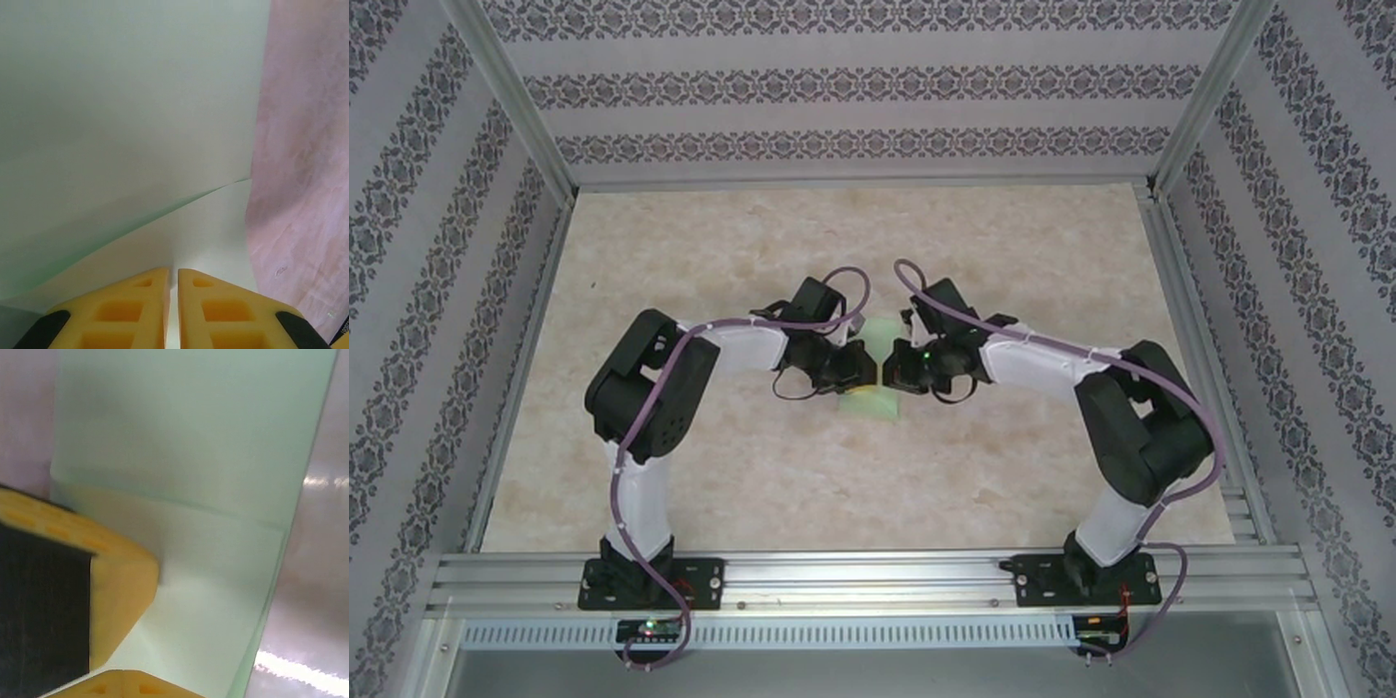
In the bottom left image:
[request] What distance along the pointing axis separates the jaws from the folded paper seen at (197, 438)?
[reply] 4.8 cm
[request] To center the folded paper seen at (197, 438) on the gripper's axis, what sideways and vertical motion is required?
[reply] Right 2.3 cm; up 5.5 cm
